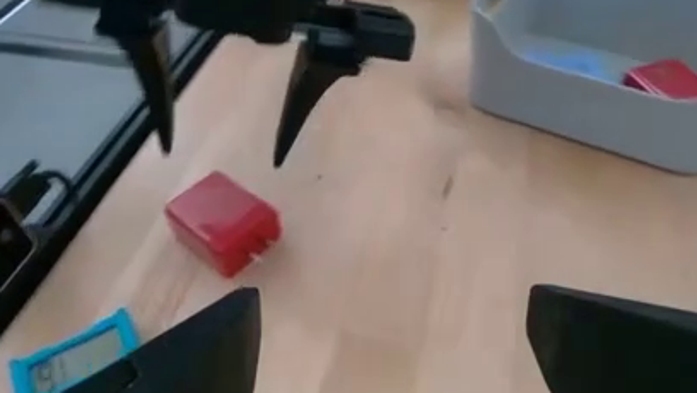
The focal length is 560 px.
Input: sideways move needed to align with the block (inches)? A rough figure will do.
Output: left 3
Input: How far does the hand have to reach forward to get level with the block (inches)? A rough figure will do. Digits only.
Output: 8
